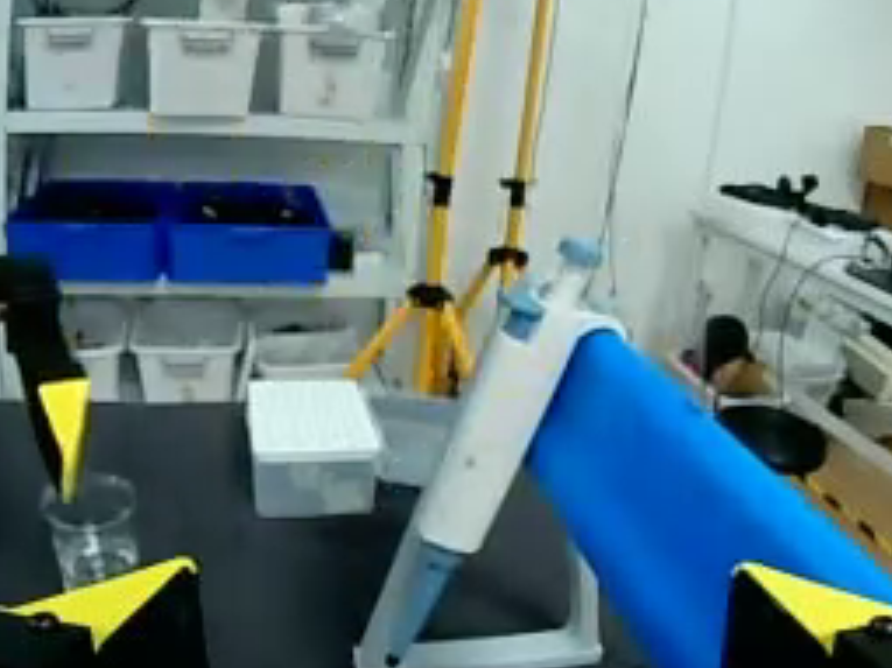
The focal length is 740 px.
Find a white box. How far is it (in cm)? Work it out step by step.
Position in the image: (309, 431)
Edge pixels: (253, 449), (379, 449)
Span in the image = 379 - 253 = 126 px
Physical span ≈ 10.2 cm
Depth = focal length * physical span / span in the image = 740 * 10.2 / 126 = 59.9 cm
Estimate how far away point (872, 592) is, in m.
0.15
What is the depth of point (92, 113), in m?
1.60
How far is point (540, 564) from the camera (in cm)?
56.3
